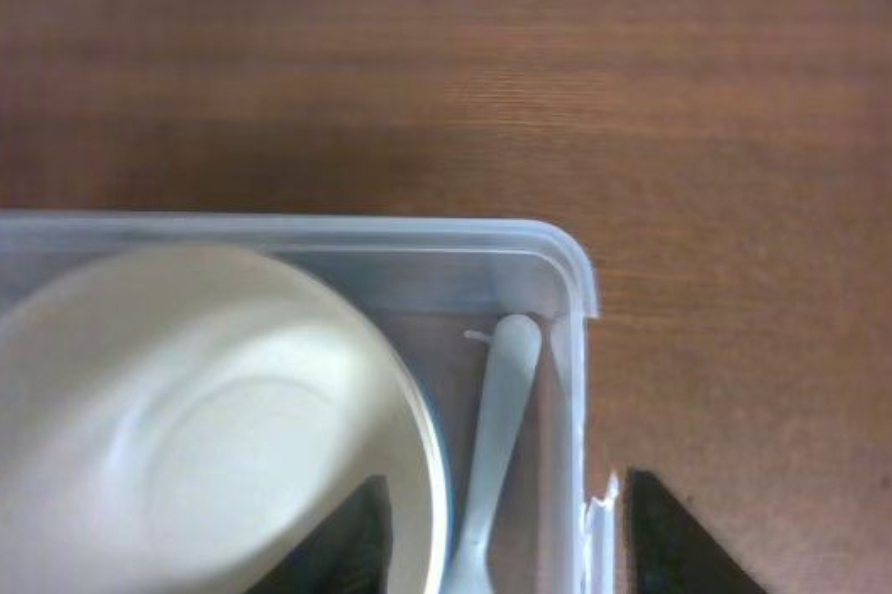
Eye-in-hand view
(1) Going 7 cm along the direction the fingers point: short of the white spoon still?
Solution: Yes
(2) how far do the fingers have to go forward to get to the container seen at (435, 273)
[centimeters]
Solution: 12 cm
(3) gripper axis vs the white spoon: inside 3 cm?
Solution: No
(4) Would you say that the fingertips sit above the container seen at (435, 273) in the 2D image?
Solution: No
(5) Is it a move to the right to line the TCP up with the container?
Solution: No
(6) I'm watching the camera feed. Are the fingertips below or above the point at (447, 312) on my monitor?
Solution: Below
